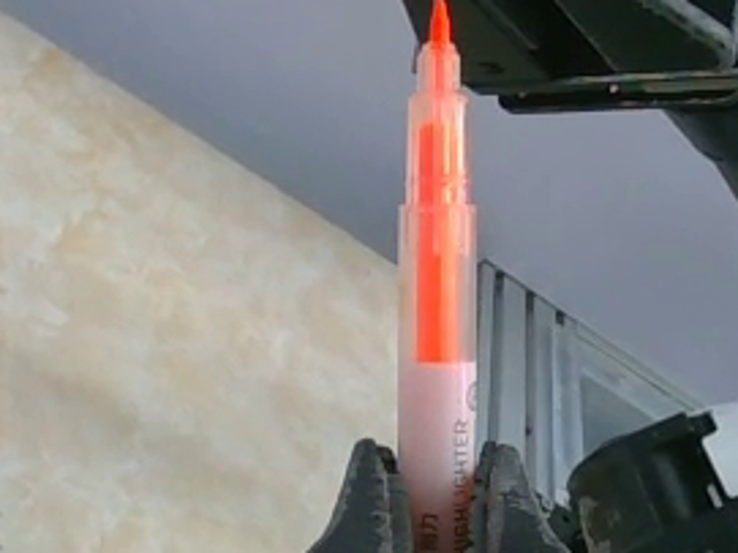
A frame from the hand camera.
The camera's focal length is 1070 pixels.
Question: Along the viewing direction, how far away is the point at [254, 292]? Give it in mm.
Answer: 620

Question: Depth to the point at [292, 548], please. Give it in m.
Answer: 0.507

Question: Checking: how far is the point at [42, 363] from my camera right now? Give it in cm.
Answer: 49.6

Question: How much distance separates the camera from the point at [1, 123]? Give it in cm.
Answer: 59.2

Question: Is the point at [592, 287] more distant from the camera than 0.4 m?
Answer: Yes

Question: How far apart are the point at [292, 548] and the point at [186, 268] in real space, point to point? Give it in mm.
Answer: 176

